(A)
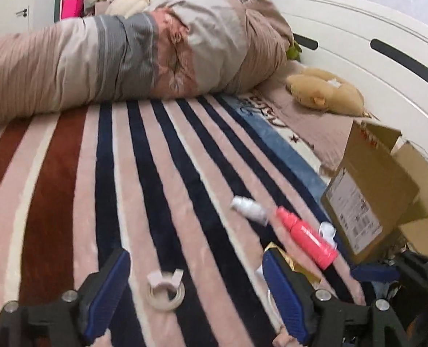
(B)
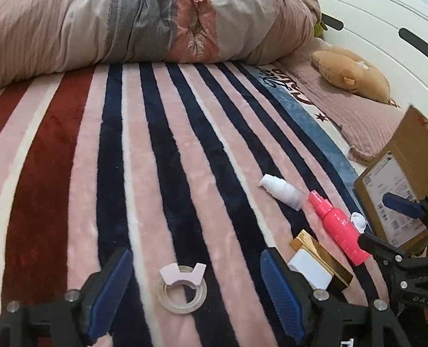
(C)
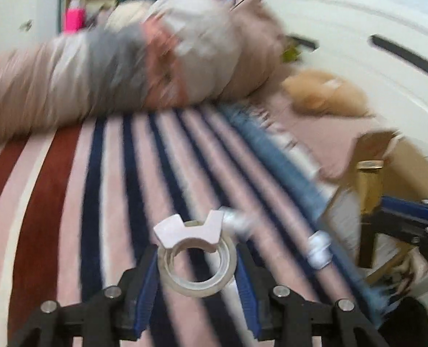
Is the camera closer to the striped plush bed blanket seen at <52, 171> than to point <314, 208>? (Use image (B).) yes
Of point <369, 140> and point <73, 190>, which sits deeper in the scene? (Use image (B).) point <369, 140>
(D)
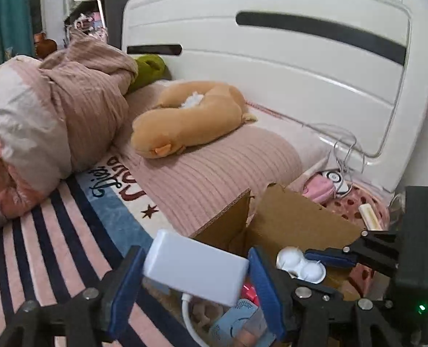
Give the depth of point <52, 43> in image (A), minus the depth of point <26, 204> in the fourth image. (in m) -0.074 m
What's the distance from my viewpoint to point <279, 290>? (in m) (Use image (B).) roughly 0.086 m
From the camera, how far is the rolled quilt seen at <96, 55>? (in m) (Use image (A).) roughly 0.405 m
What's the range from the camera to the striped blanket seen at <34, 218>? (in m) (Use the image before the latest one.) roughly 0.258 m
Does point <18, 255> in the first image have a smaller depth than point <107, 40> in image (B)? yes
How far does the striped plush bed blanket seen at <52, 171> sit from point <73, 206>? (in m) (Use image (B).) roughly 0.063 m
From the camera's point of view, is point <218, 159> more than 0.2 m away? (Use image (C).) yes
